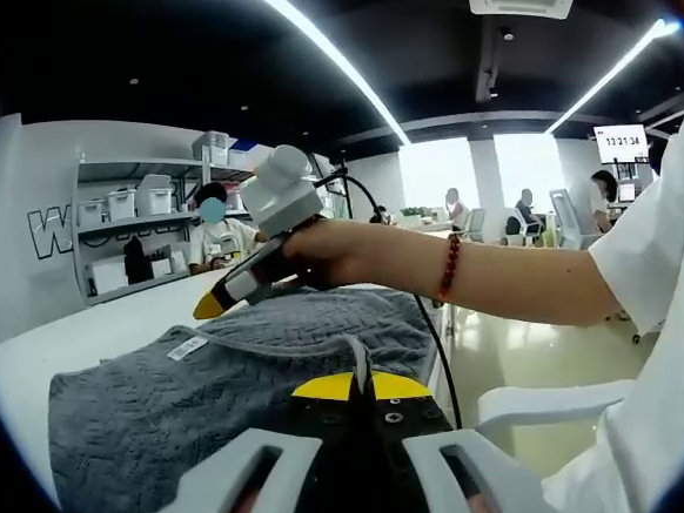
Work out how far pixel column 470, row 148 is from pixel column 433, row 177. (in feet) Tell me briefly.

~4.0 ft

distance from camera to pixel column 176, row 330 in feet? Answer in a sentence.

It's 0.9 ft away.

How far off is pixel column 433, row 177 from whoever took this picture in feet? Answer in a sentence.

I'd estimate 17.5 ft.

What depth would a depth sensor at the camera report for pixel column 424, row 102 in feet? Tell me briefly.

Approximately 12.1 ft.

